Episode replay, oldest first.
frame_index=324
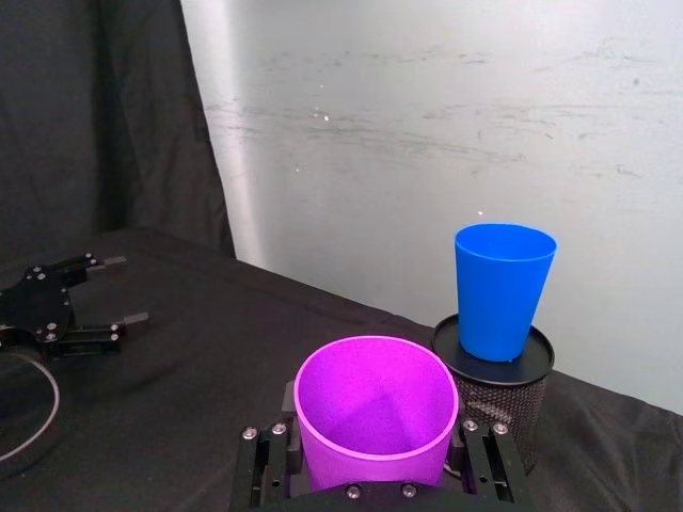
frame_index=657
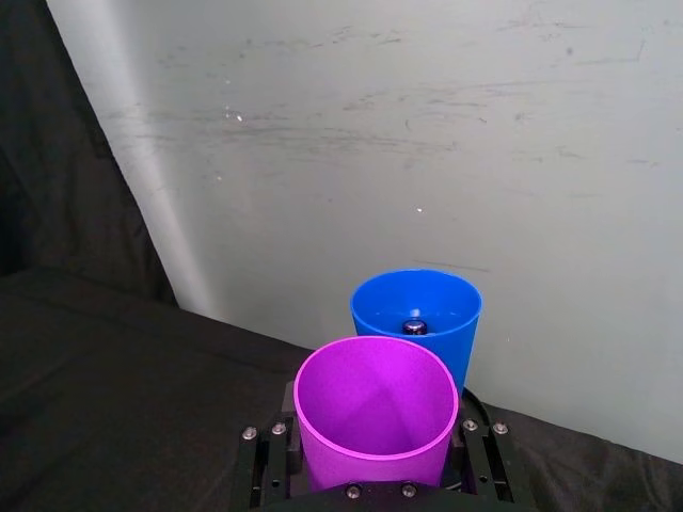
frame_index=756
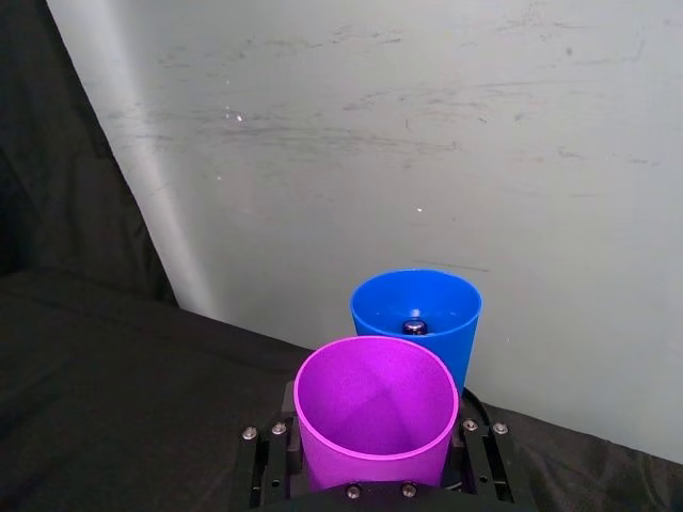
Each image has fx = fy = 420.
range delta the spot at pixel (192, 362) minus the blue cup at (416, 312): 20.5 centimetres.
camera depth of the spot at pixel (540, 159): 52.0 centimetres.
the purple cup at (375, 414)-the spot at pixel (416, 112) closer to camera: The purple cup at (375, 414).
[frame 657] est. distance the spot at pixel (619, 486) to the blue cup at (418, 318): 19.5 centimetres.
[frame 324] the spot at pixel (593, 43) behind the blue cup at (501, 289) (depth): 27.7 centimetres.
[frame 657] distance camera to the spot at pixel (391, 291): 24.6 centimetres.
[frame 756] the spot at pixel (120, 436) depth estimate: 37.5 centimetres.
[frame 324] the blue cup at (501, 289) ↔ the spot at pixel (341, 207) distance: 64.1 centimetres.
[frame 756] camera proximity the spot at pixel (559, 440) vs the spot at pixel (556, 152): The spot at pixel (559, 440).
